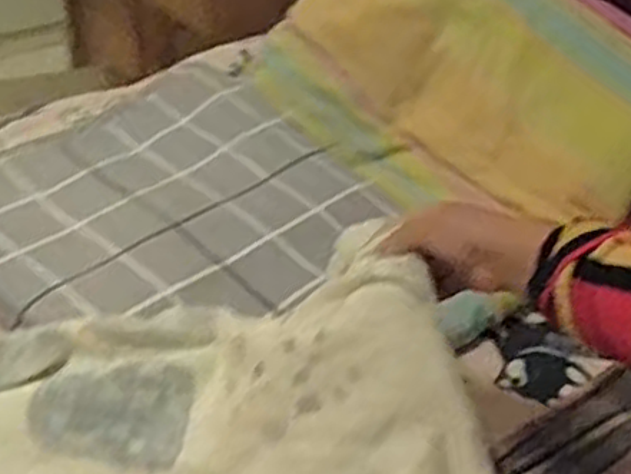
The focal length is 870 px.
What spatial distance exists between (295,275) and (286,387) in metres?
0.204

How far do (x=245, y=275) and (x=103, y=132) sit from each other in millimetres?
286

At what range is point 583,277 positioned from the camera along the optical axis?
0.515 m

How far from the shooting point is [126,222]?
89.3 cm

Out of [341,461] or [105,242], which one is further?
[105,242]

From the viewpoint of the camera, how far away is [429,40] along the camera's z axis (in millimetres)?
1074

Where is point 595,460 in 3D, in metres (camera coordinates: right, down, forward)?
(0.249, 0.199, 0.760)

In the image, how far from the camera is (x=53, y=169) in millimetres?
971

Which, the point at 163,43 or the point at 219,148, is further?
the point at 163,43

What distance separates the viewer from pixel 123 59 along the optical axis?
6.870 feet

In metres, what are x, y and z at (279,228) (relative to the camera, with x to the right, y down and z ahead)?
(-0.034, -0.010, 0.896)

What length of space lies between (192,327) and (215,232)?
6.66 inches

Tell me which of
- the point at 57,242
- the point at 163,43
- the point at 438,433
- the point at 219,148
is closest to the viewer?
the point at 438,433

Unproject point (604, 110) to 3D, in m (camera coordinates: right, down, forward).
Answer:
(0.329, -0.143, 0.947)

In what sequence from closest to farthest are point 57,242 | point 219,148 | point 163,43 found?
point 57,242 < point 219,148 < point 163,43

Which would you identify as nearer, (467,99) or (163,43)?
(467,99)

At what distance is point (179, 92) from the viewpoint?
1.056 m

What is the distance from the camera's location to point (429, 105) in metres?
1.022

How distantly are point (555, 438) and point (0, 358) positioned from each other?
0.469 meters

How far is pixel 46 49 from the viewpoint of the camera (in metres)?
2.595

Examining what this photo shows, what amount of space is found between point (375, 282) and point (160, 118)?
0.475 m

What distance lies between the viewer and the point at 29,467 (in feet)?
2.122

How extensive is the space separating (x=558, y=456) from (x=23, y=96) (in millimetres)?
1391
